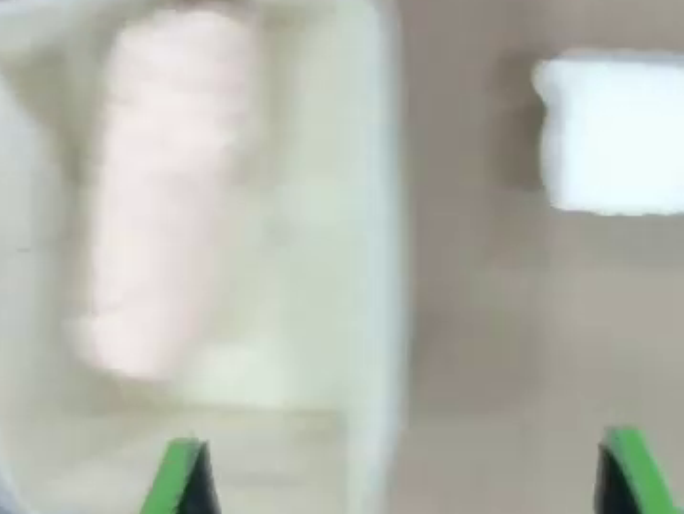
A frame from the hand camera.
Estimate how far from the lens pixel <535, 130> is. Use cm. Answer: Approximately 40.2 centimetres.
How far does pixel <276, 117> sit from pixel <243, 37>? Use cm. Answer: About 6.7 centimetres apart.
How much extra depth does pixel <155, 344> have over pixel <576, 138>? Use cm. Answer: Pixel <155, 344> sits 5.7 centimetres further back.
need distance pixel <16, 381> to pixel <155, 344>
Use cm. Answer: I'd say 8.5 centimetres.
What's the length of the vector from pixel <407, 354> to pixel <576, 138>? Use cm. Answer: Somewhere around 18.4 centimetres.
Can you tell how far pixel <243, 37> is from the camera? Use cm. Answer: That's 35.5 centimetres.
Which of these is closer to the viewer: pixel <16, 381> or pixel <407, 354>? Answer: That's pixel <16, 381>.
camera to pixel <276, 117> distance pls
Use cm. Answer: The depth is 41.3 centimetres.
